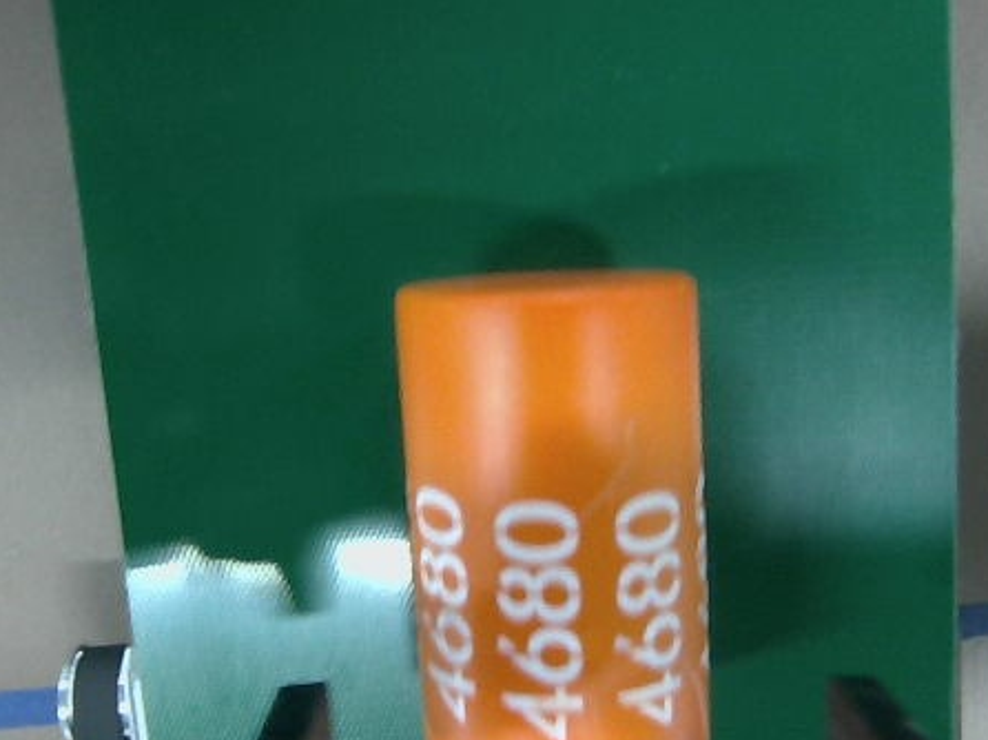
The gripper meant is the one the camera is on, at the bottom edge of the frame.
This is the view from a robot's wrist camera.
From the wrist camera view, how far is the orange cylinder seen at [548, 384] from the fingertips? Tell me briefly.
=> About 5.8 cm straight-line.
